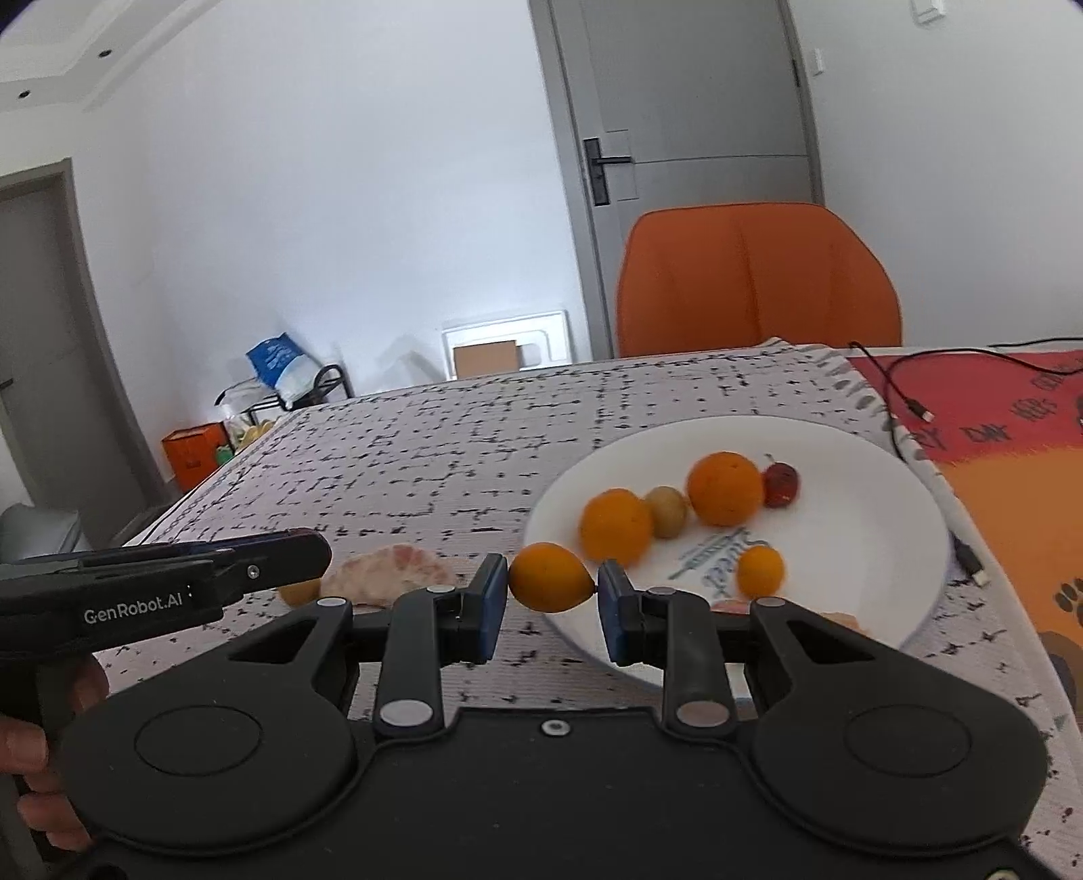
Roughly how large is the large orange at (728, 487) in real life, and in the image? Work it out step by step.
True size: about 4.1 cm
Edges: (689, 502), (761, 476)
Size in the image = sqrt((761 - 689)^2 + (502 - 476)^2) = 77 px
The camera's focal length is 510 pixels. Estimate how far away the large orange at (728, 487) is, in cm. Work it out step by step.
Depth = focal length * true size / size in the image = 510 * 4.1 / 77 = 27.2 cm
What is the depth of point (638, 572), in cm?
24.7
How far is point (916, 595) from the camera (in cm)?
15.6
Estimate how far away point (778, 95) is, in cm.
126.6
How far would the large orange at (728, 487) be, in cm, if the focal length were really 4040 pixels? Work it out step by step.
Depth = focal length * true size / size in the image = 4040 * 4.1 / 77 = 215.1 cm
